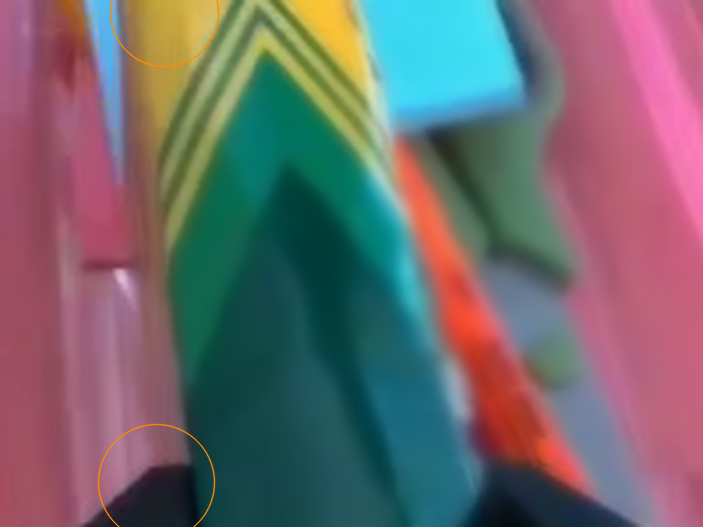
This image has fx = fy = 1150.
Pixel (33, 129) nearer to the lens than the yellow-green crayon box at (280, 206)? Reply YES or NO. NO
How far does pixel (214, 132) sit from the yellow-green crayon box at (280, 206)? about 0.012 metres
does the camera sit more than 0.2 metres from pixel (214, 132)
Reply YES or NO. NO
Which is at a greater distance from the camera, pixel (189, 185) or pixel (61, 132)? pixel (61, 132)
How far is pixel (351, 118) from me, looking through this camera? about 0.116 metres
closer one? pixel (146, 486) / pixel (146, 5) pixel (146, 486)
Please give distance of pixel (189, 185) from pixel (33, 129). about 0.137 metres
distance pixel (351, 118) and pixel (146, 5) about 0.030 metres
